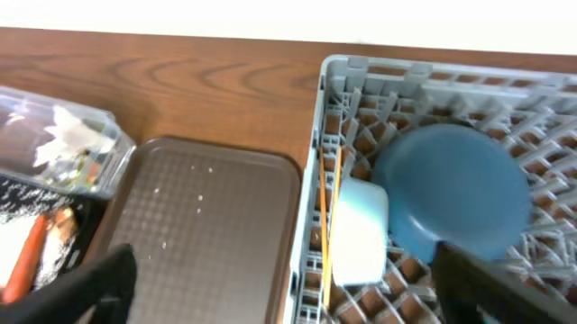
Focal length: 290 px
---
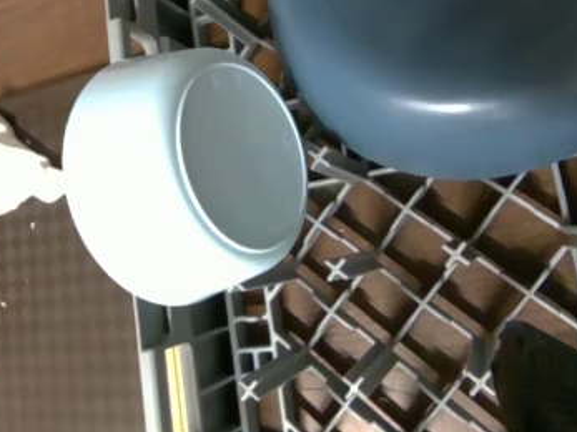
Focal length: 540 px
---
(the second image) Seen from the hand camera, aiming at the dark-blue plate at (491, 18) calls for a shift up.
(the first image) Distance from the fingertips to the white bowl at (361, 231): 20 cm.
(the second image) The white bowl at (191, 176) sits 11 cm from the gripper's fingertips.
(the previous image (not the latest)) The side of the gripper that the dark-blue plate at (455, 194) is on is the right.
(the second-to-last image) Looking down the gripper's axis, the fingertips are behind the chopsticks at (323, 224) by 29 cm.
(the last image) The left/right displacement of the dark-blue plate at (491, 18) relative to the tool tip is 10 cm to the right.
